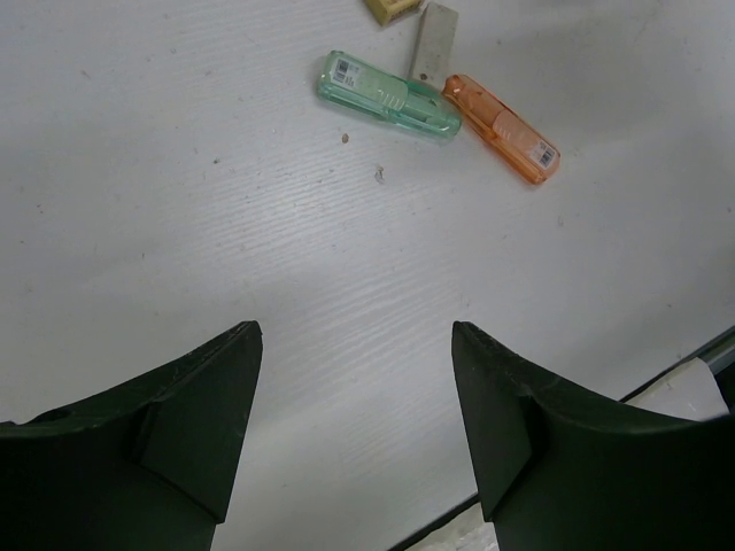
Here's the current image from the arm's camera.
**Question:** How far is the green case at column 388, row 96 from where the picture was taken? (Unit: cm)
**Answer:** about 24.7 cm

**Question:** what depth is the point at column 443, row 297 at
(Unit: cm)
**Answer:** about 25.2 cm

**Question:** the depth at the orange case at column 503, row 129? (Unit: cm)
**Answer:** about 26.5 cm

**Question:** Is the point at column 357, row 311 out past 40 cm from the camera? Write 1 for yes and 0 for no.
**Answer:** 0

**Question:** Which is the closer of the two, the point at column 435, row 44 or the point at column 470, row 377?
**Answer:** the point at column 470, row 377

